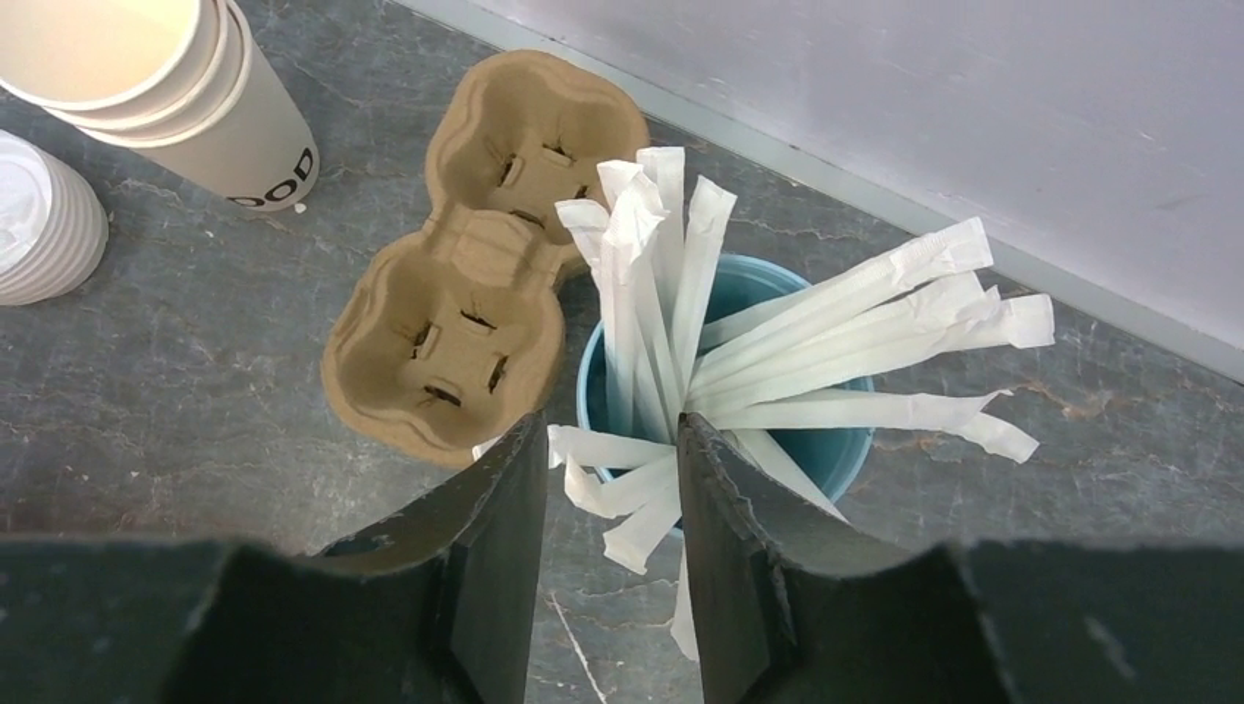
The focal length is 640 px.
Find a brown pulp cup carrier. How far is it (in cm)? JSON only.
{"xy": [442, 352], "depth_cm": 34.6}
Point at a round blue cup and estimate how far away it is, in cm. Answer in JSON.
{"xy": [826, 453], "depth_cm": 23.6}
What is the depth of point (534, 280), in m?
0.320
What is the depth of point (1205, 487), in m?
0.390
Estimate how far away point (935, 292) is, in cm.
18.6
